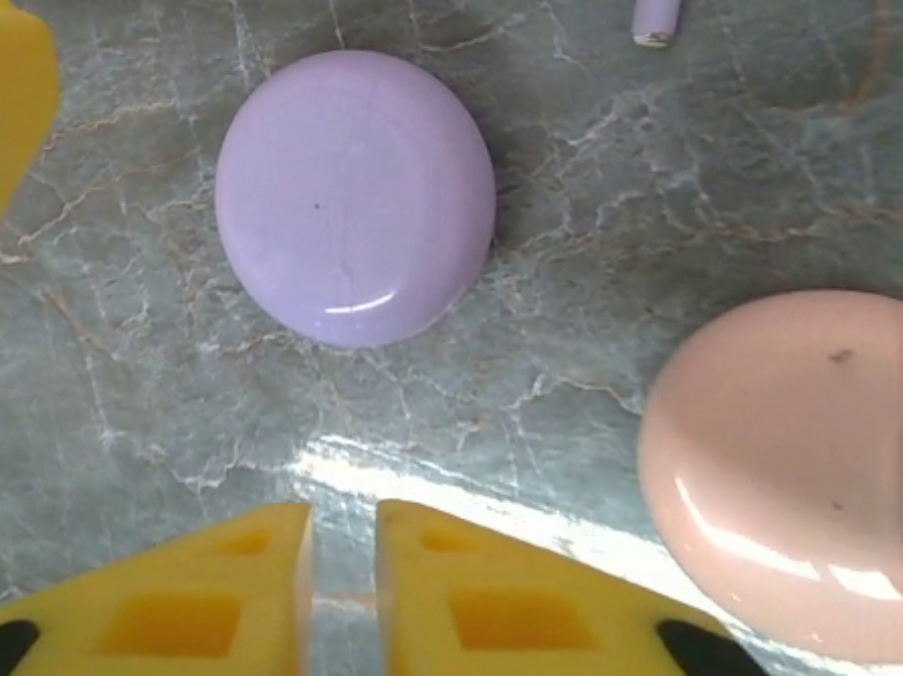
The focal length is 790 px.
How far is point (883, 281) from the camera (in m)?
0.110
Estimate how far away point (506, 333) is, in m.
0.136
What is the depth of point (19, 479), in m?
0.202
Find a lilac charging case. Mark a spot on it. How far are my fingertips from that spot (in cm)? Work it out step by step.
Where the fingertips would meet: at (344, 534), depth ≈ 9.3 cm
Lilac charging case: at (354, 168), depth ≈ 12.3 cm
Ahead = object depth - fingertip depth = 12.3 - 9.3 = 3.0 cm
Right of the fingertips ≈ 0.2 cm
Down from the fingertips ≈ -4.6 cm
Straight-line distance = sqrt(ahead^2 + right^2 + down^2) = sqrt(3.0^2 + 0.2^2 + (-4.6)^2) = 5.5 cm
